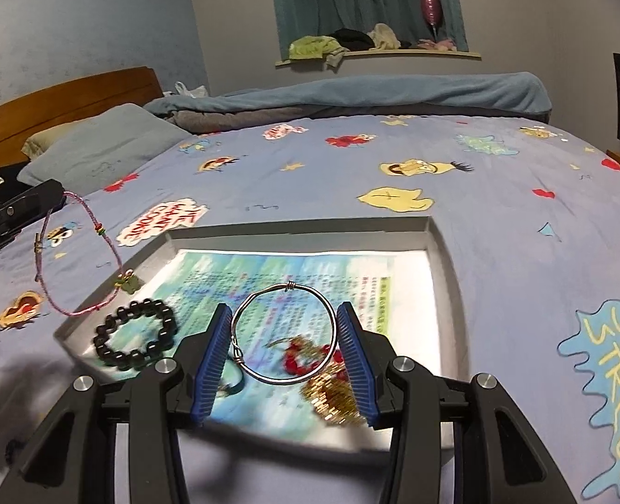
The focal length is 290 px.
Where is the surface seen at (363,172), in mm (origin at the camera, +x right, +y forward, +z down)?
(91, 456, -131)

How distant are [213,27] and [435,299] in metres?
2.650

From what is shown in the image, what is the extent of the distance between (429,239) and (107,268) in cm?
39.1

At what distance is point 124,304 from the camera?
0.796ft

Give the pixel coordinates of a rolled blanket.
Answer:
(379, 93)

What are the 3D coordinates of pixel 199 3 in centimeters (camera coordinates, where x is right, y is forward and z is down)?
(-89.3, 162.4, -215.2)

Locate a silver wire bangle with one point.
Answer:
(329,315)

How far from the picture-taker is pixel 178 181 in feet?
1.998

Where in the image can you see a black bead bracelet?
[135, 335]

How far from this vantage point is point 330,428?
5.06 inches

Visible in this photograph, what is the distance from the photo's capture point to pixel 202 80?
1.978m

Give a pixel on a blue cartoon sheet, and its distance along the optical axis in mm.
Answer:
(495, 179), 359 mm

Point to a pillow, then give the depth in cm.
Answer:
(100, 149), 77.1 cm

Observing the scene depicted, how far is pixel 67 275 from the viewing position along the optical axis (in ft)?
1.039

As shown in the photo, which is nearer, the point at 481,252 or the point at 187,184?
the point at 481,252

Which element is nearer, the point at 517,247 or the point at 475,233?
the point at 517,247

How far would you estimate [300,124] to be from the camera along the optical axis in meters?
0.934

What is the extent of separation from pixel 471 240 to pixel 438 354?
138 mm

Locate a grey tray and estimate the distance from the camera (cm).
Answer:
(441,235), 19.9 cm

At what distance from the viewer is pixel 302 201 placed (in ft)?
1.280

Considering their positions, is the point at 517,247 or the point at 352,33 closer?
the point at 517,247

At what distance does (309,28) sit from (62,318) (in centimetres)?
268.6

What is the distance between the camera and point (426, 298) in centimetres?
19.7
